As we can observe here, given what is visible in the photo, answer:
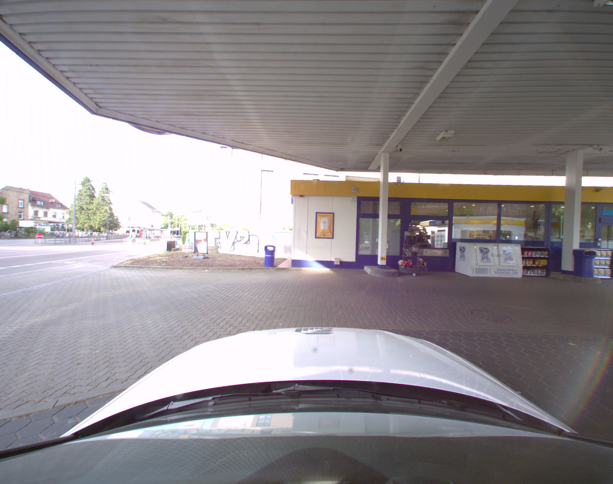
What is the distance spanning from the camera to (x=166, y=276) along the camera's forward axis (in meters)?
8.60

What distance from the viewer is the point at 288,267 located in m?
9.37

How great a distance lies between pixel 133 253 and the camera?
2061 cm

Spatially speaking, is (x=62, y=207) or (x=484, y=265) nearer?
(x=484, y=265)

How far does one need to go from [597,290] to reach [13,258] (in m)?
27.6

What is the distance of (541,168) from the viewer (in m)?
10.3

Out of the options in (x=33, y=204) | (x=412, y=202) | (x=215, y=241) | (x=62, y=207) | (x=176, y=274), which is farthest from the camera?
(x=62, y=207)

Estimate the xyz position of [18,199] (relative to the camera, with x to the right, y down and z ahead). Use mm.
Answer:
(-75777, -10494, 59435)

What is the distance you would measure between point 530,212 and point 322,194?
38.0 feet

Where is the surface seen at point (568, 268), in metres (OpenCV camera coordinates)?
(9.30, 0.99, 8.27)

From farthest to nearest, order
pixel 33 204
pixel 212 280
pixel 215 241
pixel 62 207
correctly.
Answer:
1. pixel 62 207
2. pixel 33 204
3. pixel 215 241
4. pixel 212 280

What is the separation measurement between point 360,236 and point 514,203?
6221mm

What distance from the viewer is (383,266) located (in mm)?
8373

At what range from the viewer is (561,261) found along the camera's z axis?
8.52 metres

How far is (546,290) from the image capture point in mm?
6570

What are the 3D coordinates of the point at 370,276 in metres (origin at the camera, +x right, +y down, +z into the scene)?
(2.06, 1.20, 7.88)

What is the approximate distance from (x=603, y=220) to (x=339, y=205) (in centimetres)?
1031

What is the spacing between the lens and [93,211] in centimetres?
6362

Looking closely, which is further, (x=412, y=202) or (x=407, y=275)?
(x=412, y=202)

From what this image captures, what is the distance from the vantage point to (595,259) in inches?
338

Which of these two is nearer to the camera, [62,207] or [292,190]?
[292,190]

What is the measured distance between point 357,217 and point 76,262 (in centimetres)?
1674

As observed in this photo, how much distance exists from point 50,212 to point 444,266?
100 m
